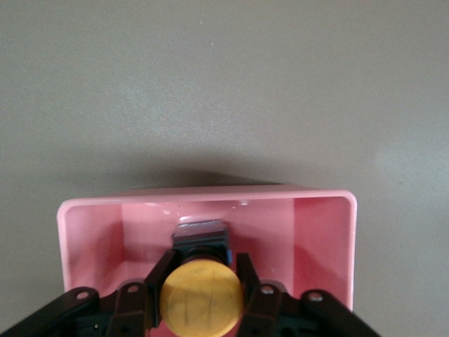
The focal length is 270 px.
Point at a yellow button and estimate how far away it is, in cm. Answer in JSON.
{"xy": [201, 296], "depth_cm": 12.0}
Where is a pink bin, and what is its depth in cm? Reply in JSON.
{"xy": [297, 232], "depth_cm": 20.3}
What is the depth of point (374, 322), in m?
0.224
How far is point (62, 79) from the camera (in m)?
0.183
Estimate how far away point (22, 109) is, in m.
0.182
